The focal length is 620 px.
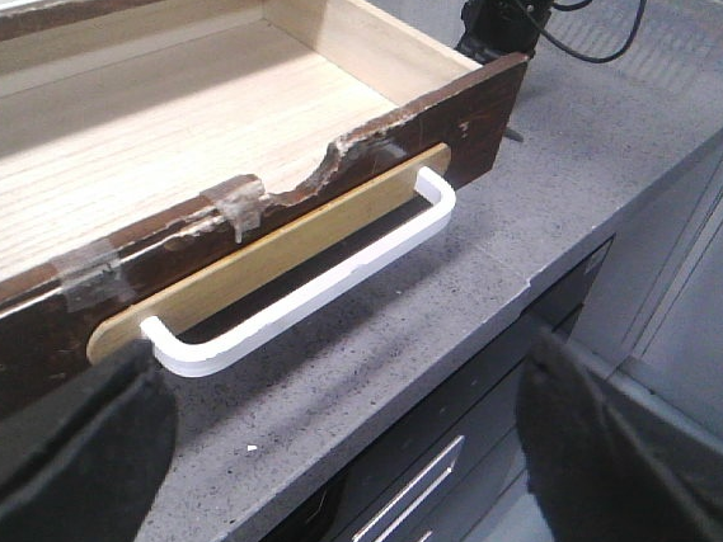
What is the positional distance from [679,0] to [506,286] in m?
0.613

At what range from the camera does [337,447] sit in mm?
376

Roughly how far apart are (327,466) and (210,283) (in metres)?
0.177

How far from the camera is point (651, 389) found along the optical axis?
131.1 cm

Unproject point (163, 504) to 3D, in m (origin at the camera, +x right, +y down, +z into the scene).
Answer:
(-0.107, 0.126, 0.343)

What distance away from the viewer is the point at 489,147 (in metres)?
0.362

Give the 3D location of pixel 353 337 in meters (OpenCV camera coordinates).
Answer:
(-0.005, 0.045, 0.427)

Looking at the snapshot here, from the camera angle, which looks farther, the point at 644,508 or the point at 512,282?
the point at 512,282

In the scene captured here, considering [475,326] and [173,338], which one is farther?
[475,326]

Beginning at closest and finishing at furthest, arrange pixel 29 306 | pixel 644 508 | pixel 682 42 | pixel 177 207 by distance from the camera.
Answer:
pixel 644 508
pixel 29 306
pixel 177 207
pixel 682 42

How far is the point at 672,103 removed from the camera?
649mm

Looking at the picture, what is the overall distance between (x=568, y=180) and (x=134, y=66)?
0.367m

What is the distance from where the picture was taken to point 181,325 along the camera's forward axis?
0.251 metres

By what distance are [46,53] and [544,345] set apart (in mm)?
391

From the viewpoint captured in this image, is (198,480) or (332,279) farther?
(198,480)

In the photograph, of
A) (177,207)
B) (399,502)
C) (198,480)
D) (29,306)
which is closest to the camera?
(29,306)

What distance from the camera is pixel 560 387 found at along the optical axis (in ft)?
0.313

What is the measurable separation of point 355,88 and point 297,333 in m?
0.172

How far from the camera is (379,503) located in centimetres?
55.4

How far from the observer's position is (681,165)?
589 millimetres

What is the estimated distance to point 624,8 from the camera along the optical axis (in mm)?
805

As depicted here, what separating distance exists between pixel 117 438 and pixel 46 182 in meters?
0.288

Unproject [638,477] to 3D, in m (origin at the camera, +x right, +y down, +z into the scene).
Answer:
(0.033, 0.025, 0.077)
